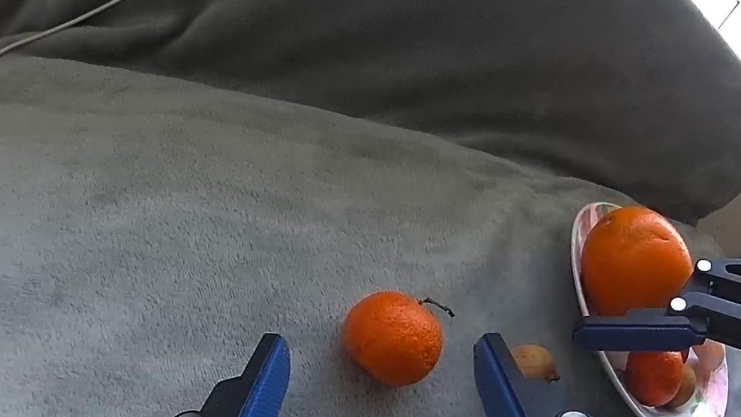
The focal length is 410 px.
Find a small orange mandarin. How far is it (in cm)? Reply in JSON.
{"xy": [392, 338], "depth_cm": 13.7}
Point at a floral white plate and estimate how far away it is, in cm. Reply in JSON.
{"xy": [710, 411], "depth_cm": 18.9}
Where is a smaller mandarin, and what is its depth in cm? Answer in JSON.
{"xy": [656, 375], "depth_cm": 17.9}
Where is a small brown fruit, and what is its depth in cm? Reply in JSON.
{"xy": [533, 362], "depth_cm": 16.4}
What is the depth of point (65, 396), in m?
0.100
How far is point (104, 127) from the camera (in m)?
0.162
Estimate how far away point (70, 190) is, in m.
0.139
